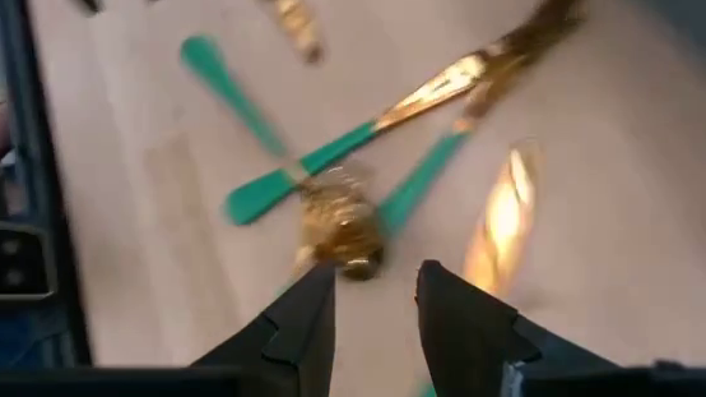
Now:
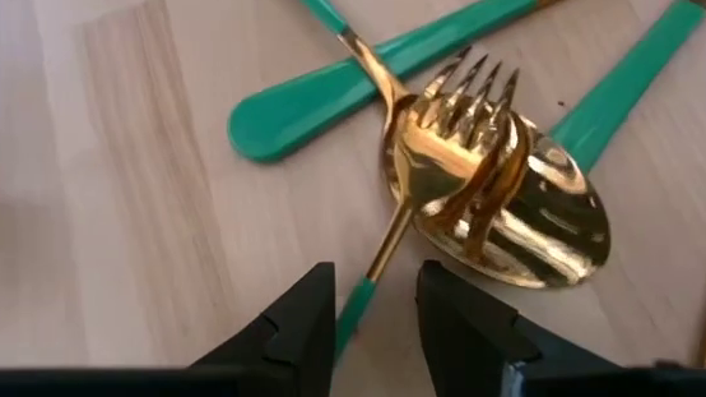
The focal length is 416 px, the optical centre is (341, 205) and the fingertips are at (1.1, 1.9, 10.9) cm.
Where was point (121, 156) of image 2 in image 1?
[170, 222]
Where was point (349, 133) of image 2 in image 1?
[285, 207]
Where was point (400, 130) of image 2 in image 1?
[312, 204]
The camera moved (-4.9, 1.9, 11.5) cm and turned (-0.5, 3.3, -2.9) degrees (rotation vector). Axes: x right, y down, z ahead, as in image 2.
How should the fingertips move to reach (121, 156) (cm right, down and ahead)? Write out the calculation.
Match in image 1: (170, 222)
Lens distortion: small
With the camera's turn undone = (170, 222) rotated by (0.5, -3.3, 2.9) degrees = (141, 209)
Disparity in y = 209 - 156 = 53 px
Pixels from centre = 209 - 205 = 4 px
Depth = (focal length · move down - pixels from centre · move ahead) / disparity = (416 · 1.9 - 4 · 11.5) / 53 = (790.4 - 46) / 53 = 744.4 / 53 = 14.0 cm
Right of the camera = (x - centre x) · depth / focal length = (121 - 341) · 14.0 / 416 = -7.4 cm
Down from the camera = (y - centre y) · depth / focal length = (156 - 205) · 14.0 / 416 = -1.6 cm
Offset = (right, down, depth) - fingertips = (-7.4, -1.6, 14.0) - (1.1, 1.9, 10.9) = (-8.5, -3.5, 3.1) cm
Is that point where the fingertips would close? no
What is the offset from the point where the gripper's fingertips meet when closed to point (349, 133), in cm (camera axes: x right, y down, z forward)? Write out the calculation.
Match in image 1: (285, 207)
Lens distortion: small
With the camera's turn undone = (285, 207) rotated by (0.5, -3.3, 2.9) degrees = (260, 200)
Disparity in x = 260 - 349 = -89 px
Pixels from centre = 260 - 341 = -81 px
Depth = (focal length · move right - pixels from centre · move ahead) / disparity = (416 · (-4.9) - (-81) · 11.5) / (-89) = (-2038.4 - (-931.5)) / (-89) = -1106.9 / (-89) = 12.4 cm
Right of the camera = (x - centre x) · depth / focal length = (349 - 341) · 12.4 / 416 = 0.2 cm
Down from the camera = (y - centre y) · depth / focal length = (133 - 205) · 12.4 / 416 = -2.1 cm
Offset = (right, down, depth) - fingertips = (0.2, -2.1, 12.4) - (1.1, 1.9, 10.9) = (-0.9, -4.0, 1.5) cm
Is that point where the fingertips would close? no
